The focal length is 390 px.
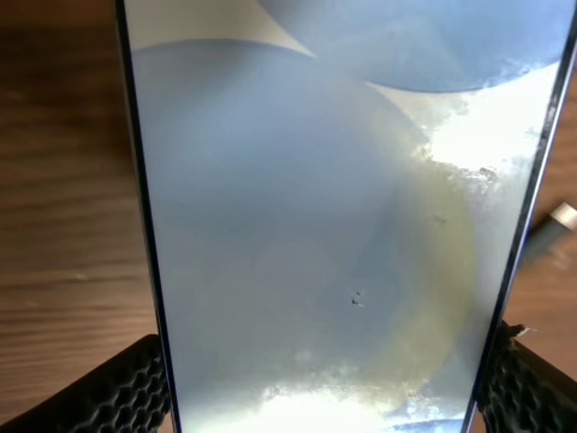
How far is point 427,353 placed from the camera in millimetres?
83

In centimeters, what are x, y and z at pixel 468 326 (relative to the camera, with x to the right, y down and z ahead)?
(3.8, 2.3, 8.0)

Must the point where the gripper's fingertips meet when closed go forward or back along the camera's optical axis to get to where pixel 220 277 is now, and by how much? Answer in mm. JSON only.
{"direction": "back", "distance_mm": 17}

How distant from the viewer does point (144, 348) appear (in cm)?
8.4

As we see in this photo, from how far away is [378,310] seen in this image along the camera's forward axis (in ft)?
0.258

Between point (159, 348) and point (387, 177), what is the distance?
62mm

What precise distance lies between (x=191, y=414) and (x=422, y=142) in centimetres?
8.1

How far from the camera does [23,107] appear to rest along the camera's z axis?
0.291ft

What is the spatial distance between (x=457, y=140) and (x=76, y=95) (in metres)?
0.081

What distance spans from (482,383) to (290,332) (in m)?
0.048

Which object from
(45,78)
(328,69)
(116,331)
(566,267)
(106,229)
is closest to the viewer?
(328,69)

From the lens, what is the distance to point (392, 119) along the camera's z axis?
64mm

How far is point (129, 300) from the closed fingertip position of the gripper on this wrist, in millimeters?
70

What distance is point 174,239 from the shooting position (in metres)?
0.075

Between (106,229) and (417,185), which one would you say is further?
(106,229)

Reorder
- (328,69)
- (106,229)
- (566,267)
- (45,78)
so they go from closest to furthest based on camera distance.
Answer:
(328,69) < (45,78) < (106,229) < (566,267)

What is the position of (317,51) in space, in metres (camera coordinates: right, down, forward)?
(0.005, -0.026, 0.060)

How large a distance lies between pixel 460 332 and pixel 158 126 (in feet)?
0.236

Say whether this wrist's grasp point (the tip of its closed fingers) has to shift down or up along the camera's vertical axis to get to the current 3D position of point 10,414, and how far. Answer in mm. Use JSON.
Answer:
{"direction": "down", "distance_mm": 48}

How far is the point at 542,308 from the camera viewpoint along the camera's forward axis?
0.192 m

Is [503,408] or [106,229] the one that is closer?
[503,408]

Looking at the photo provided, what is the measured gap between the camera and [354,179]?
0.068m

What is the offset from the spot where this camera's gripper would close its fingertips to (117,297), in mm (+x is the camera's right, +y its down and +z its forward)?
(-61, -7, 37)

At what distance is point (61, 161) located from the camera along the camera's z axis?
0.098m

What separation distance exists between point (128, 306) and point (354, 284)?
0.092 m

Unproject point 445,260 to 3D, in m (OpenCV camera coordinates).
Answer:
(0.030, 0.008, 0.073)

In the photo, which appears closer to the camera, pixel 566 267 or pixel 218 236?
pixel 218 236
